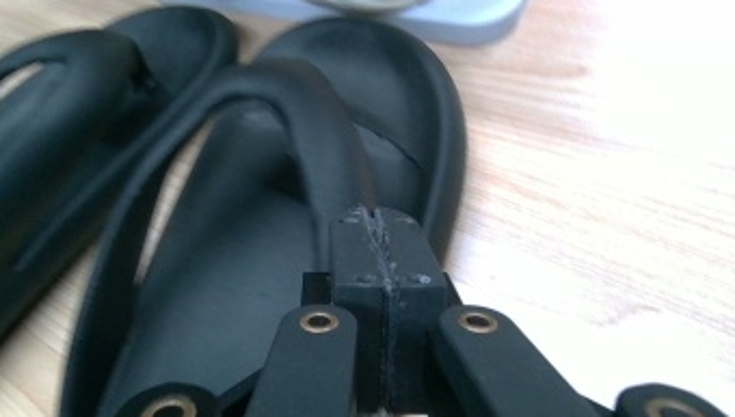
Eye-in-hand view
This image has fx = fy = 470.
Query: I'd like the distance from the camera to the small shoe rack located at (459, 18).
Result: 22.7cm
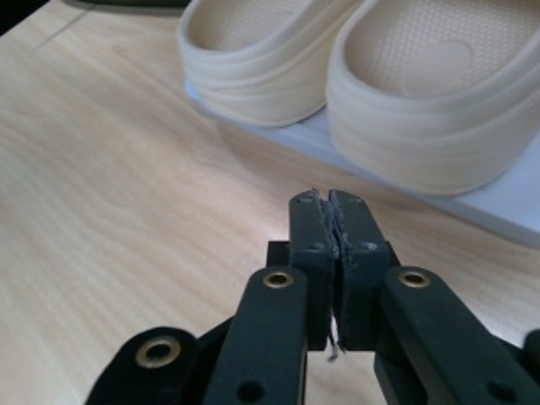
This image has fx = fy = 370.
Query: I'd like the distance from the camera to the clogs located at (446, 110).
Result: 11.8cm
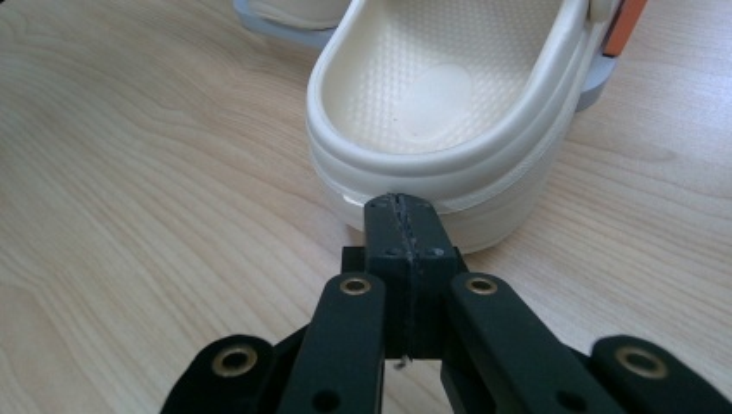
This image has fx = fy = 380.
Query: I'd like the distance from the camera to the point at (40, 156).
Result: 23.6cm
